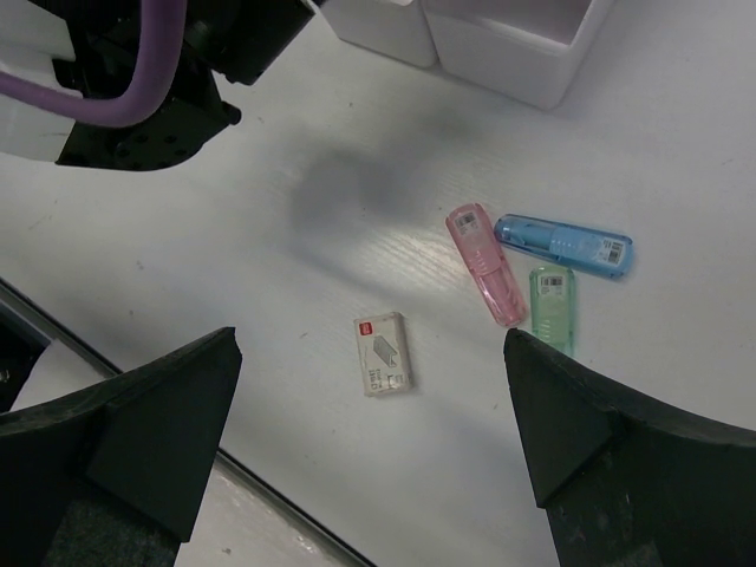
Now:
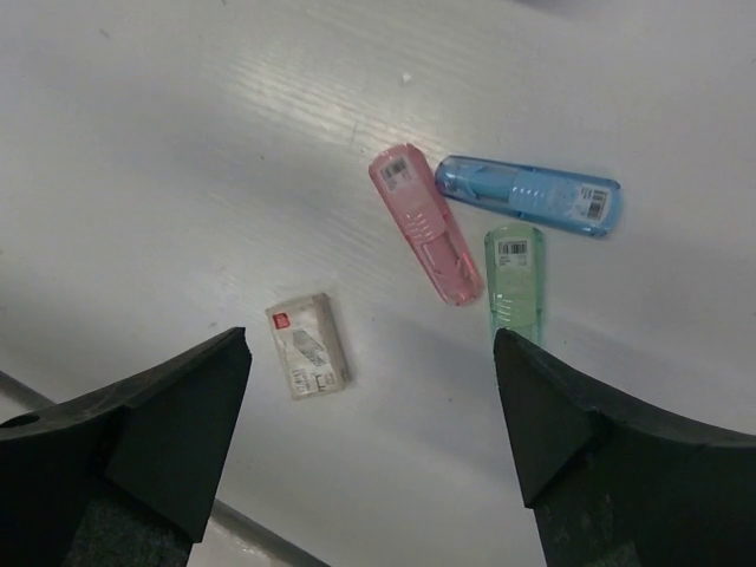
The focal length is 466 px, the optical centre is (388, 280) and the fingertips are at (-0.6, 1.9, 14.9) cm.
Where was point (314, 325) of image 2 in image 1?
[392, 334]
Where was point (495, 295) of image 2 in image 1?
[537, 318]
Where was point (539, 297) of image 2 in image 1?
[571, 321]
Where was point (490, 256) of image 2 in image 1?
[534, 288]
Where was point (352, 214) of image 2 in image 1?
[430, 252]
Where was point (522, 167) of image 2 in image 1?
[559, 224]
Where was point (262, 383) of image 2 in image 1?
[339, 383]
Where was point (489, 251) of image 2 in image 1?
[533, 283]
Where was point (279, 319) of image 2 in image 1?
[364, 327]
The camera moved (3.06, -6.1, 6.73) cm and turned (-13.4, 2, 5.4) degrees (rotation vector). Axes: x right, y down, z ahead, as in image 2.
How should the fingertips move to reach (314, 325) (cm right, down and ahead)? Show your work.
In image 1: (392, 334)
Lens distortion: small
Without the rotation = (392, 334) rotated by (13.4, -2, -5.4) degrees = (376, 225)
Parallax in y = 225 - 325 = -100 px
Pixels from centre = 225 - 280 = -55 px
Depth = (focal length * move down - pixels from centre * move ahead) / parallax = (466 * (-6.1) - (-55) * 6.73) / (-100) = (-2842.6 - (-370.15)) / (-100) = -2472.45 / (-100) = 24.7 cm
Right of the camera = (x - centre x) * depth / focal length = (314 - 388) * 24.7 / 466 = -3.9 cm
Down from the camera = (y - centre y) * depth / focal length = (325 - 280) * 24.7 / 466 = 2.4 cm
Offset = (right, down, depth) - fingertips = (-3.9, 2.4, 24.7) - (-0.6, 1.9, 14.9) = (-3.3, 0.5, 9.8) cm
Between the fingers? no
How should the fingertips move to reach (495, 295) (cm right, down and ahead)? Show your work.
In image 1: (537, 318)
Lens distortion: small
Without the rotation = (537, 318) rotated by (13.4, -2, -5.4) degrees = (519, 195)
Parallax in y = 195 - 295 = -100 px
Pixels from centre = 195 - 280 = -85 px
Depth = (focal length * move down - pixels from centre * move ahead) / parallax = (466 * (-6.1) - (-85) * 6.73) / (-100) = (-2842.6 - (-572.05)) / (-100) = -2270.55 / (-100) = 22.7 cm
Right of the camera = (x - centre x) * depth / focal length = (495 - 388) * 22.7 / 466 = 5.2 cm
Down from the camera = (y - centre y) * depth / focal length = (295 - 280) * 22.7 / 466 = 0.7 cm
Offset = (right, down, depth) - fingertips = (5.2, 0.7, 22.7) - (-0.6, 1.9, 14.9) = (5.8, -1.2, 7.8) cm
Between the fingers? no
